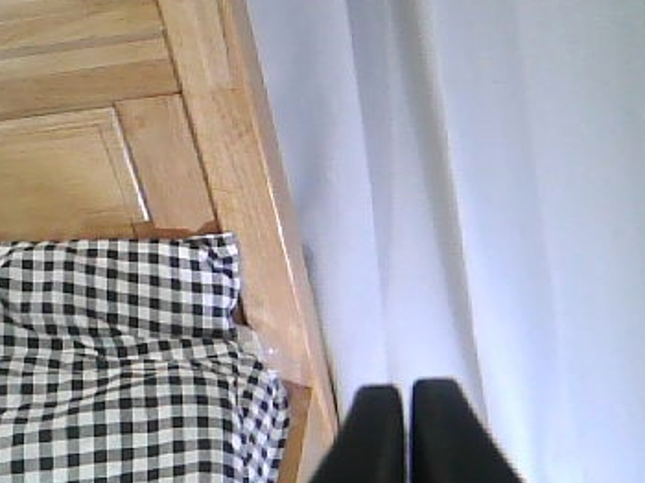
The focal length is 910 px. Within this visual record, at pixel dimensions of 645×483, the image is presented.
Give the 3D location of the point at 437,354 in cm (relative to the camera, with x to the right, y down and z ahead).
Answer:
(13.0, 12.8, 102.7)

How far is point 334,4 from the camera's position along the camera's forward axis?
0.929 m

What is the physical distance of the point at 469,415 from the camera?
0.106 meters

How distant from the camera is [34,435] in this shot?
2.491ft

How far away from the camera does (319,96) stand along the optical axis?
3.165 ft

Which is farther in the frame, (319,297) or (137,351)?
(319,297)

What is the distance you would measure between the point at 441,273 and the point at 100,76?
40.3 centimetres

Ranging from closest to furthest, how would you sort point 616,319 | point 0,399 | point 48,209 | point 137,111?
point 0,399 → point 137,111 → point 48,209 → point 616,319

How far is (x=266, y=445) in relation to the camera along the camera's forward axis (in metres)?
0.844

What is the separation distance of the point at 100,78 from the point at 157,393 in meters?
0.289

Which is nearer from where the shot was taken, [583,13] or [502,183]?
[583,13]

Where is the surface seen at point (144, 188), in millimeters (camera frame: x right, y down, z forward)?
(-171, -51, 906)

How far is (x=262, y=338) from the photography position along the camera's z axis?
3.132 feet

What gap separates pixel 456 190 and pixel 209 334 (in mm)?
280

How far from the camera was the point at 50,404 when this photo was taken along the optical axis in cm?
78.7

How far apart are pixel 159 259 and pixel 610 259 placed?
471 mm

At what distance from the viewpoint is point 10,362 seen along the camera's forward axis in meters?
0.837

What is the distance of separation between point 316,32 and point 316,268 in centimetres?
25.7

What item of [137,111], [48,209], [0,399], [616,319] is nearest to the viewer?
[0,399]

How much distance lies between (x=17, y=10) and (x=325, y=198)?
1.163 feet

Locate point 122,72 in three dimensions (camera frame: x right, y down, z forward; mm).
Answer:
(-179, -153, 843)

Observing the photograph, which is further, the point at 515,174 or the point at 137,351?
the point at 515,174

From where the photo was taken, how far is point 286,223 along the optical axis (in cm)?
91.7
